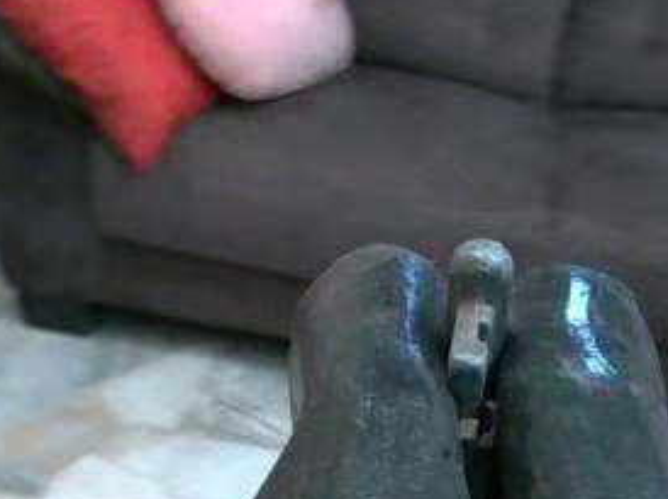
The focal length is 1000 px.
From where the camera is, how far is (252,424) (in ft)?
4.708

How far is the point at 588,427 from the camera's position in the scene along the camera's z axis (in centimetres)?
6.9

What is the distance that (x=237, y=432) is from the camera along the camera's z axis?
1418 millimetres

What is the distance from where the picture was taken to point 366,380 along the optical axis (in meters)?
0.074

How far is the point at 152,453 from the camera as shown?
4.494 feet

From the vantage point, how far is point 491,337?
3.41 inches

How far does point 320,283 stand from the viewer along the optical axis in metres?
0.100

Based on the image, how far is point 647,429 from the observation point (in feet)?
0.228

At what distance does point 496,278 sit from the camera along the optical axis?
3.58 inches
